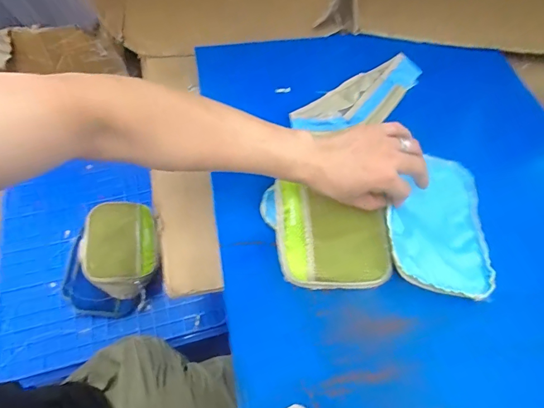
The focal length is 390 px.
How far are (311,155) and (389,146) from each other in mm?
91

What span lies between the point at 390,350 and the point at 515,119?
46.2 cm

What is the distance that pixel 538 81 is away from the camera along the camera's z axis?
29.24 inches

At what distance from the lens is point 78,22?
0.82 m

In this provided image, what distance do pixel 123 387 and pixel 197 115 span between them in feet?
1.08

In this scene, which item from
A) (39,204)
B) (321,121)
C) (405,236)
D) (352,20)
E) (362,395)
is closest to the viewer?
(362,395)

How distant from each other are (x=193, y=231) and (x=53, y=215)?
536 millimetres

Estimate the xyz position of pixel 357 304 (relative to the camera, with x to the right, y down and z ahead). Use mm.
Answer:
(103, 120, 471)

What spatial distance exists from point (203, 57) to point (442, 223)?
49.6cm

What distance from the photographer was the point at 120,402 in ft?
1.45

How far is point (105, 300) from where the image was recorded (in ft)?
2.55

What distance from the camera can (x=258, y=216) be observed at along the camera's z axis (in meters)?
0.52

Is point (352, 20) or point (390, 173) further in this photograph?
point (352, 20)

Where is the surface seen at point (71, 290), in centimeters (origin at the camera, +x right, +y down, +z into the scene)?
(-41.5, 17.8, 79.7)

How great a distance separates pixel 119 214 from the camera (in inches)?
32.39

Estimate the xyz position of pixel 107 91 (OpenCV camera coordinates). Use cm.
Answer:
(-13.4, -9.1, 31.7)

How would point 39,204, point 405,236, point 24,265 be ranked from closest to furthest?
point 405,236 < point 24,265 < point 39,204

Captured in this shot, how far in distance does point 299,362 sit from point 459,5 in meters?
1.11

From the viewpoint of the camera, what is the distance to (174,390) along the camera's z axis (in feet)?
1.50

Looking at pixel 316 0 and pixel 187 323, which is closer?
pixel 187 323

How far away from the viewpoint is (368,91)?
2.101 feet

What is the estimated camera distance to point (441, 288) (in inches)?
17.40

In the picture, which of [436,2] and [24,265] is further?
[436,2]
